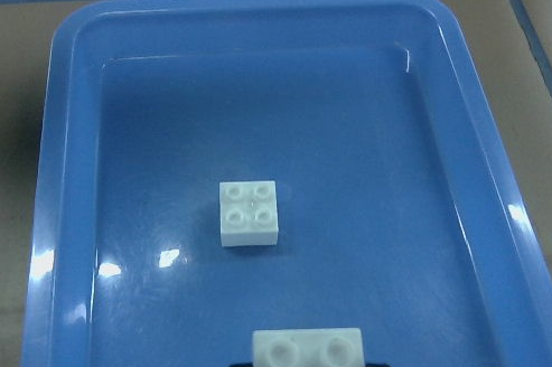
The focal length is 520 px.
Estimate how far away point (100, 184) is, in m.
0.317
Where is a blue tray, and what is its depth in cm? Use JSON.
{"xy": [342, 96], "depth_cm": 35.5}
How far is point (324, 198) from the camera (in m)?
0.319
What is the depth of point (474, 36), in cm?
38.9
